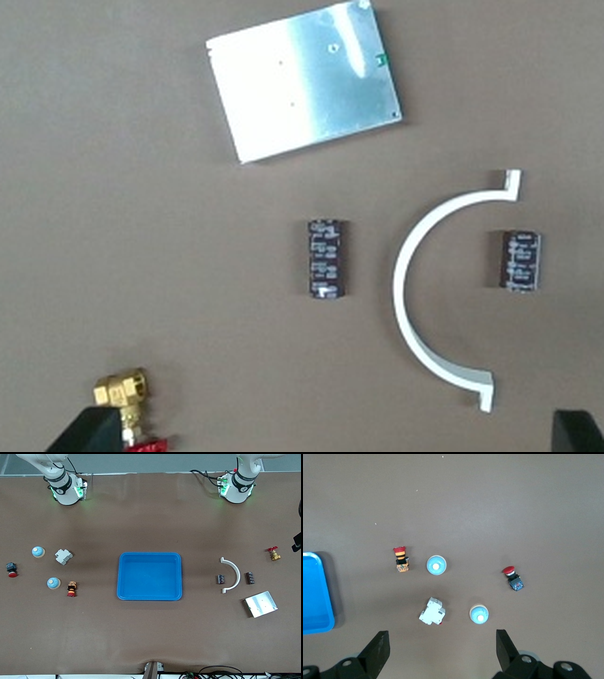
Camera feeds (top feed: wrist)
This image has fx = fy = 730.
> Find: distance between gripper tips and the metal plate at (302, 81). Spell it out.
Forty-two centimetres.
